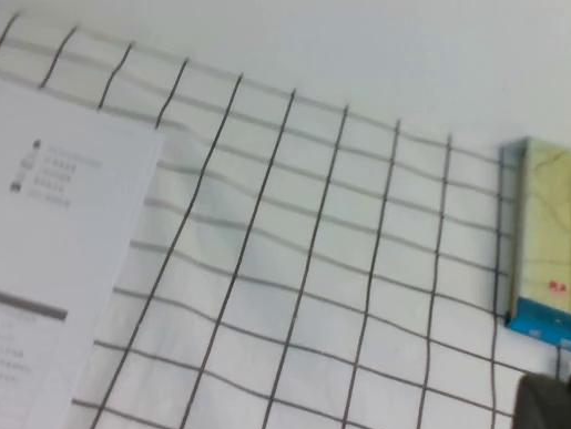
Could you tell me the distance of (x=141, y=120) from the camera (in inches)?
21.09

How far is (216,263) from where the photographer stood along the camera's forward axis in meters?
0.470

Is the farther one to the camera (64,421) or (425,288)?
(425,288)

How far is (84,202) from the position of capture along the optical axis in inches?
18.48

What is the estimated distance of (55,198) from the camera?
462 millimetres

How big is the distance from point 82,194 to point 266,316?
0.504 feet

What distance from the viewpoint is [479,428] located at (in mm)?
433

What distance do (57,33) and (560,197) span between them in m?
0.432

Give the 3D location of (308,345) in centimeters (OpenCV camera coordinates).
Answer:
(1.5, 8.7, 44.4)

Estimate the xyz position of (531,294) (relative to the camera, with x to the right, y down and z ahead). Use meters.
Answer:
(0.176, 0.057, 0.479)

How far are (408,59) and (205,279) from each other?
0.243 meters

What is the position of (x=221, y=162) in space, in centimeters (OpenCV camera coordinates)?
(-5.0, -4.0, 52.5)

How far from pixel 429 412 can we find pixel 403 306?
0.078 m

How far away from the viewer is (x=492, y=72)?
21.13 inches

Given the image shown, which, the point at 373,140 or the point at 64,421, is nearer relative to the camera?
the point at 64,421

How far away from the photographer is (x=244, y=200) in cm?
50.8

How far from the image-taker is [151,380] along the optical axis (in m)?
0.410

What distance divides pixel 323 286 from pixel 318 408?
0.090 meters

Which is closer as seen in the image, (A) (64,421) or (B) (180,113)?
(A) (64,421)

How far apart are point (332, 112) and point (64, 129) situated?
0.718 feet

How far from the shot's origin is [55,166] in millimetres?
478
